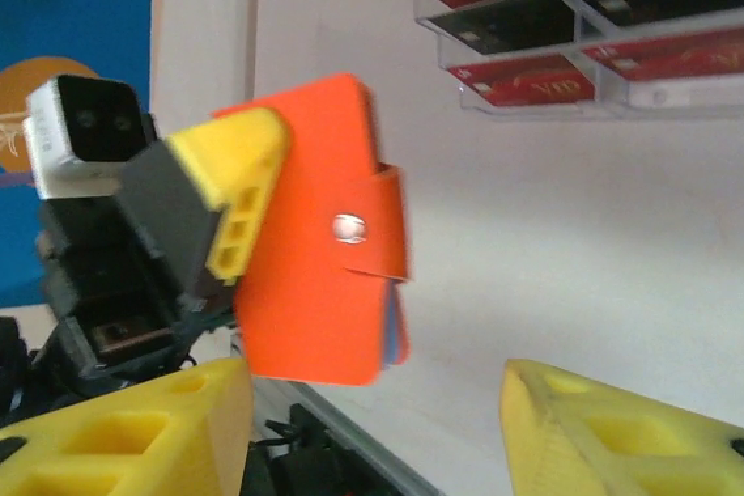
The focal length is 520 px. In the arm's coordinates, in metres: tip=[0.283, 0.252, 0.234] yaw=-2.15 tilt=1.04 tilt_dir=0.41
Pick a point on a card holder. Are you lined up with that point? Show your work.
Card holder: pixel (313, 278)
Going straight down, the gripper lands: right of the image
Gap right in the image ~ -0.081 m
Gap up in the image ~ 0.008 m
Image right, in the arm's axes = (cos(yaw), sin(yaw)) = (cos(-2.15), sin(-2.15)) = (-0.547, -0.837)
Image up, in the arm's axes = (-sin(yaw), cos(yaw)) = (0.837, -0.547)
Move = gap right * image right + gap up * image up = -0.081 * (-0.547, -0.837) + 0.008 * (0.837, -0.547) = (0.051, 0.063) m
Target = tip + move = (0.283, 0.252) + (0.051, 0.063) = (0.334, 0.315) m
Distance to move = sqrt(0.051**2 + 0.063**2) = 0.081 m
Lined up (within 0.02 m)? 0.081 >= 0.02, so no
